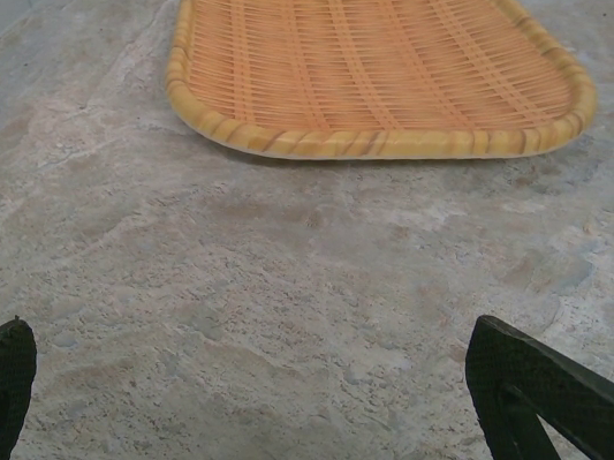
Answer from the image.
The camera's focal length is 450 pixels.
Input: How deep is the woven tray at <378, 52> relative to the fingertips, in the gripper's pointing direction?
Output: 0.197 m.
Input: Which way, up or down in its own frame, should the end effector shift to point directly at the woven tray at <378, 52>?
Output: Up.
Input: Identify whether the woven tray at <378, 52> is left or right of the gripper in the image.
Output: Right.
